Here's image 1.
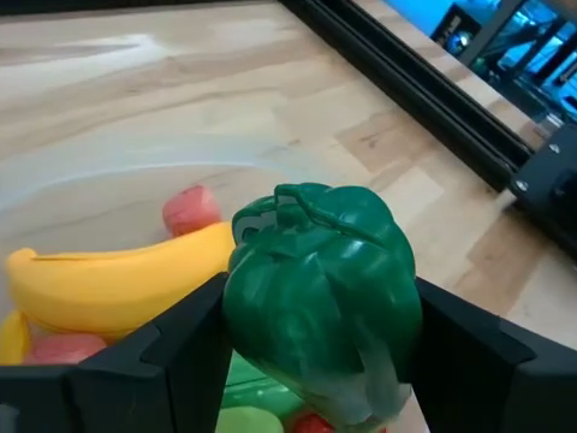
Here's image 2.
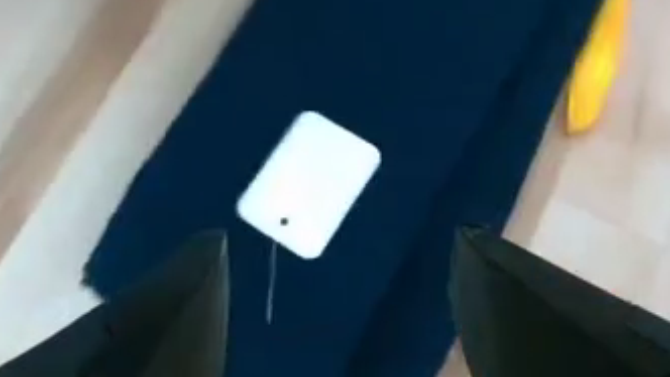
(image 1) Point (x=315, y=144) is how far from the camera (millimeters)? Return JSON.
{"result_mm": 297}
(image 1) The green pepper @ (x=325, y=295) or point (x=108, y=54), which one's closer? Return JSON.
{"result": "green pepper @ (x=325, y=295)"}
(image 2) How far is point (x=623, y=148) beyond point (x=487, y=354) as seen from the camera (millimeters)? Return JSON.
{"result_mm": 170}
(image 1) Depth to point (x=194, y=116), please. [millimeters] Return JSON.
{"result_mm": 266}
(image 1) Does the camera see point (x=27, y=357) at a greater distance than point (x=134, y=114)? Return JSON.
{"result": false}
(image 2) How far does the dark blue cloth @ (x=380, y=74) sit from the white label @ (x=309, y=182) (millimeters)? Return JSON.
{"result_mm": 53}
